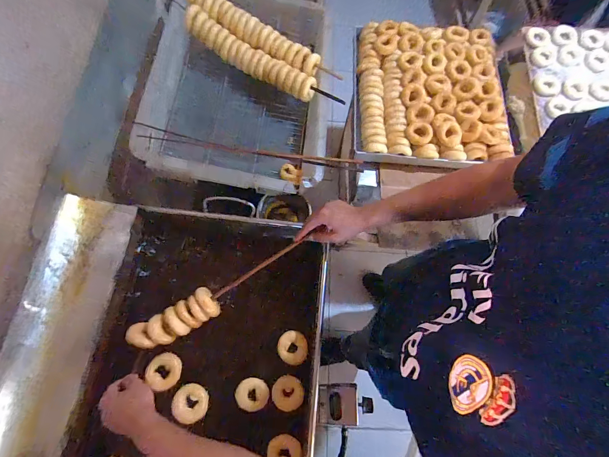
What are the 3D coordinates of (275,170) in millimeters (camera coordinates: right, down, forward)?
(-87, -173, 943)

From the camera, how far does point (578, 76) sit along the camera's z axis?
37.63 inches

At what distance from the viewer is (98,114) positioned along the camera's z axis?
2.507 ft

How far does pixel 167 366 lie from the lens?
744mm

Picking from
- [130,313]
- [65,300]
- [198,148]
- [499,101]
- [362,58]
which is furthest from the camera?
[362,58]

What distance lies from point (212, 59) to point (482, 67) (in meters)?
0.852

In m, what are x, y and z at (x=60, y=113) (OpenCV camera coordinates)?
(-0.525, -0.247, 0.682)

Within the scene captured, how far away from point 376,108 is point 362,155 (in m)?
0.164

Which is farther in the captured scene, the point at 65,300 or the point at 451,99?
the point at 451,99

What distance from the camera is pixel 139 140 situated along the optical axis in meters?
0.822

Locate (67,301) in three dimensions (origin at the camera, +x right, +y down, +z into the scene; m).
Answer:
(-0.509, 0.158, 0.682)

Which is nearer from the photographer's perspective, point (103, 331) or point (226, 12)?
point (103, 331)

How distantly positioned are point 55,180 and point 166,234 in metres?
0.251

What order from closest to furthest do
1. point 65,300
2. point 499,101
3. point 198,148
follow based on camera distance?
1. point 65,300
2. point 198,148
3. point 499,101

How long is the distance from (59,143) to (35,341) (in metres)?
0.412

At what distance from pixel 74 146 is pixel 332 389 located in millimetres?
884

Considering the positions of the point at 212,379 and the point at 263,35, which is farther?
the point at 263,35

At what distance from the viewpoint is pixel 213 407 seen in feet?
2.317

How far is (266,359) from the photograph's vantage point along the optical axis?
753 mm

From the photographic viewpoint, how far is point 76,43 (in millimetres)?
704

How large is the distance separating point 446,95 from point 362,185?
37.8cm

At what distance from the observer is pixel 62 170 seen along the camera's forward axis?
694 millimetres

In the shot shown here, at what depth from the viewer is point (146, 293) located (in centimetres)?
78.2
